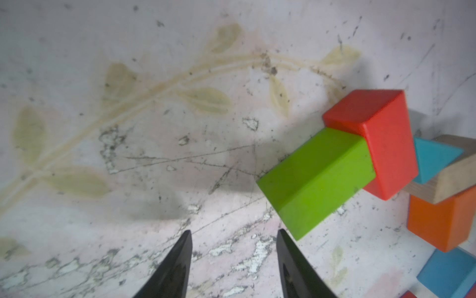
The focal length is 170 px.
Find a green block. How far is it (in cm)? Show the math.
Pixel: (316, 179)
Edge pixels: (276, 211), (365, 141)
Apparent size = sqrt((365 - 276)^2 + (211 - 141)^2) = 113 px
Actual size ≈ 5.9 cm
Distance = focal length * actual size / apparent size = 170 * 5.9 / 113 = 8.9 cm
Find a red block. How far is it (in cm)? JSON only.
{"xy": [371, 114], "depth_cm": 8.7}
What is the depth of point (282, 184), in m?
0.097
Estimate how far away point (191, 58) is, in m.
0.085
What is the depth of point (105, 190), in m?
0.091
